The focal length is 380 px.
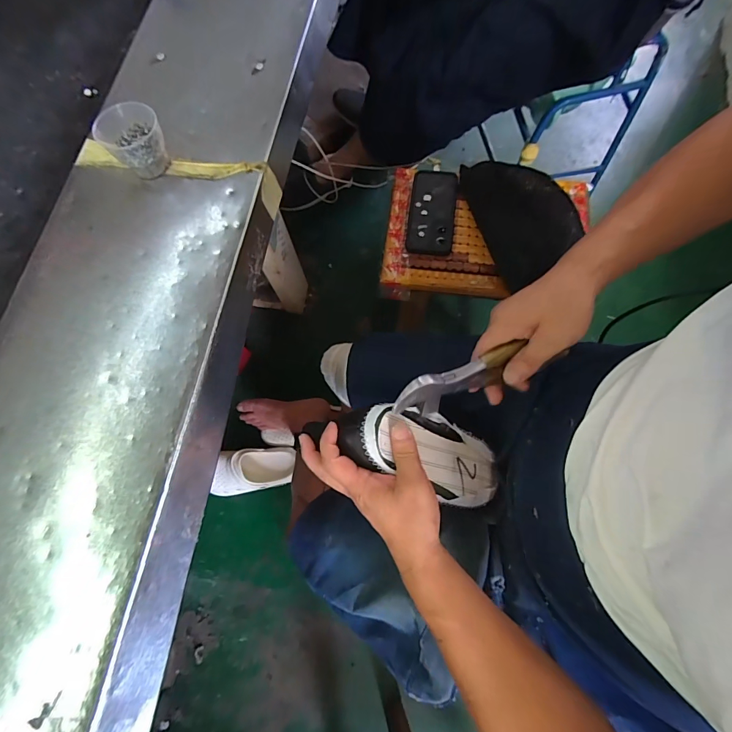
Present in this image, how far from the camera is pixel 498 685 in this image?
29.6cm

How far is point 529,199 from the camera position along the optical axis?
66.1cm

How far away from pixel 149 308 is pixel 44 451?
0.162m

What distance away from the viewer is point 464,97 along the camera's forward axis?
2.729 ft

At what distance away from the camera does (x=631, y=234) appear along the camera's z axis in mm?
321

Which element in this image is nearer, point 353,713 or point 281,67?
point 281,67

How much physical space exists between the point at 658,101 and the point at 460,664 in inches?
84.39

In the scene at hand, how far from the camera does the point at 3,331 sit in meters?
0.385

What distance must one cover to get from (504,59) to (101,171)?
77.0 centimetres

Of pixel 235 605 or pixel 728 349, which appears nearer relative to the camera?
pixel 728 349

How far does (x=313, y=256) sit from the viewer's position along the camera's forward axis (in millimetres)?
1225

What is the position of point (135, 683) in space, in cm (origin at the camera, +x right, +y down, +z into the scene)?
(-19.3, 26.6, 31.9)

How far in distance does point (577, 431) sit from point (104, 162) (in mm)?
574

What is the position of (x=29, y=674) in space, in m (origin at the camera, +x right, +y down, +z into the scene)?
(-0.272, 0.249, 0.308)

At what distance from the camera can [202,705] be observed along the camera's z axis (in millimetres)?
898

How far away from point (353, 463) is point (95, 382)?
10.35 inches

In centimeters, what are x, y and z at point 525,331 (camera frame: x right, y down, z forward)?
(14.3, -3.1, 34.2)

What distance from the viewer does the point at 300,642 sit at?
93.7 centimetres

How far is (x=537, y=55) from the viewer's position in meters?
0.743

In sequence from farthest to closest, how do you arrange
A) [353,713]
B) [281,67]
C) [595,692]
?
[353,713], [281,67], [595,692]

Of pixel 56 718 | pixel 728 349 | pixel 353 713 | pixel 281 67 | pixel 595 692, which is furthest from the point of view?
pixel 353 713

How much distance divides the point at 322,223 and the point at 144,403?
100.4 cm

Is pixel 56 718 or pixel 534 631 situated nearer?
pixel 56 718
